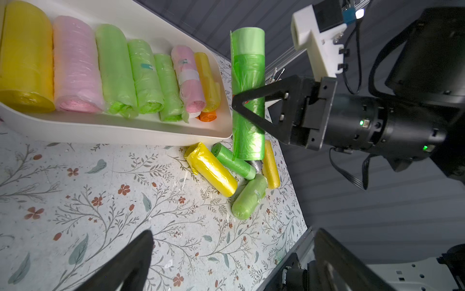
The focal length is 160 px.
1. Taking rightward in the camera view as positive, is the sideways position of the pale green roll @ (151,98) minus that of the gripper positive or negative?
negative
2. Pushing the pale green roll @ (151,98) from its right side in the image, would it travel toward the middle or the edge of the photo?
the edge
